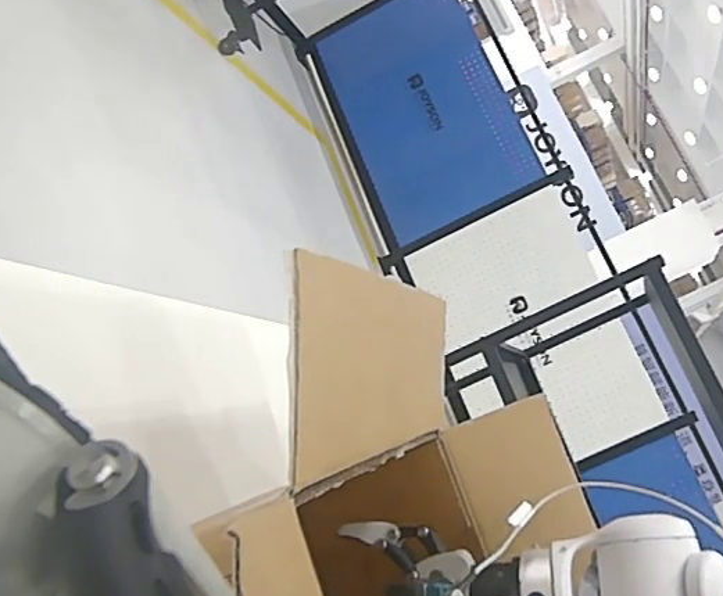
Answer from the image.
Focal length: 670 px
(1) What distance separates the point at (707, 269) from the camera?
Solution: 639 cm
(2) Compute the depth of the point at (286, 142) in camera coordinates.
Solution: 326 cm
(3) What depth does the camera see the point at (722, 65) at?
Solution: 608 cm
